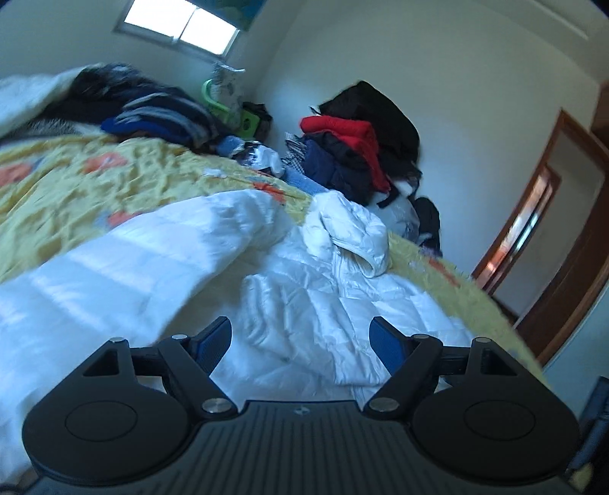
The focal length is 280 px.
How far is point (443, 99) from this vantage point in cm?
184.6

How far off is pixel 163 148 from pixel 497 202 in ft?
7.520

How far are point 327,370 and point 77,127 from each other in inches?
33.33

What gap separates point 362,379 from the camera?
249 mm

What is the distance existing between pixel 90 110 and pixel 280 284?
2.644ft

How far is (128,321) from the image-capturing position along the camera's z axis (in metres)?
0.165

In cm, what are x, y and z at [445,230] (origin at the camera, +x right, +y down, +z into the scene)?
(117.0, -18.4, 209.9)

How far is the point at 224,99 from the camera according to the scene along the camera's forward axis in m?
1.898

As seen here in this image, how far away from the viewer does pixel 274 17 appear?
203.9 cm

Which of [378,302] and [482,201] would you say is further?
[482,201]

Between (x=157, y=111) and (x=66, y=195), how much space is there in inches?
16.89

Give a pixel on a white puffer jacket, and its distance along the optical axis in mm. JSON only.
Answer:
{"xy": [305, 289], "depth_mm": 347}

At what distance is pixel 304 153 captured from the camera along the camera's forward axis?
1.659 m

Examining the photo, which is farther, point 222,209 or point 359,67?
point 359,67

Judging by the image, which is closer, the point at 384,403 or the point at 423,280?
the point at 384,403

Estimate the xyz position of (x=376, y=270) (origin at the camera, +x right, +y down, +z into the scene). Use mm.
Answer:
(122, 28, 447)

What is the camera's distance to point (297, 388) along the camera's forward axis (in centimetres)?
21.9

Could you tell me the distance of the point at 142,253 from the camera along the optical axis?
0.764 ft
